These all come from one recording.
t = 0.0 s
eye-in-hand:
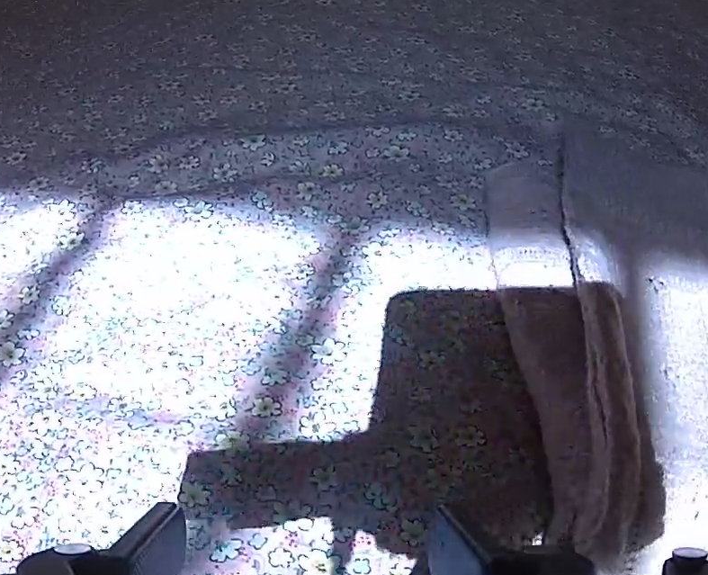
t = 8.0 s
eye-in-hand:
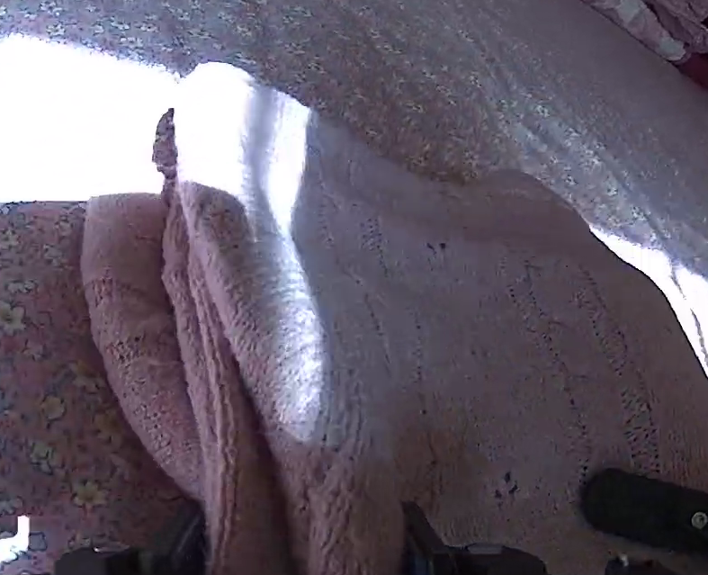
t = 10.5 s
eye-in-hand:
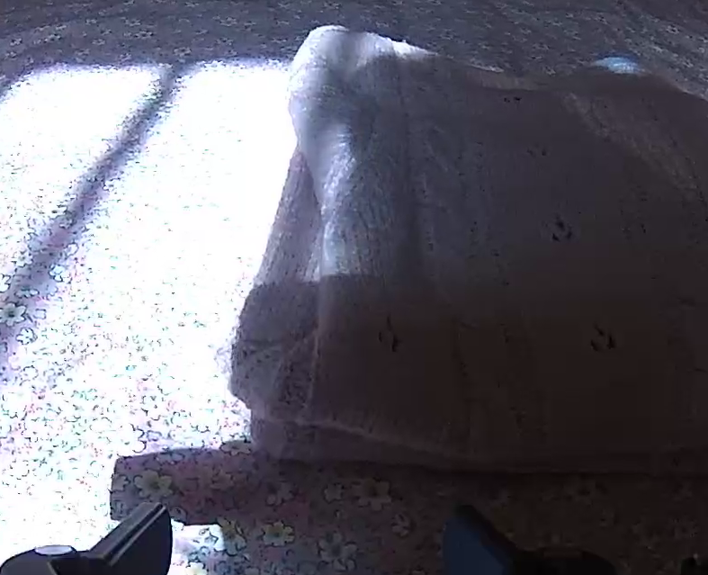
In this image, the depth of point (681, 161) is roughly 8 inches.
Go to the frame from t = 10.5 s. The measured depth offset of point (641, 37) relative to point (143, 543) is 14 inches.
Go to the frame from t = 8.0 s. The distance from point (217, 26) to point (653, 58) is 41 inches.
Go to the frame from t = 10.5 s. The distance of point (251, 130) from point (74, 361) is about 6 inches.
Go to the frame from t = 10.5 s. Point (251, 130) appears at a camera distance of 13 inches.
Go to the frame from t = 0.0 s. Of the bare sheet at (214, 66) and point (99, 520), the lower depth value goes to point (99, 520).
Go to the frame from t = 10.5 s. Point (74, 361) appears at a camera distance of 9 inches.
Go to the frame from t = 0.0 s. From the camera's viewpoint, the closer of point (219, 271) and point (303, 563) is point (303, 563).
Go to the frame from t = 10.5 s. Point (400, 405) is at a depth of 7 inches.
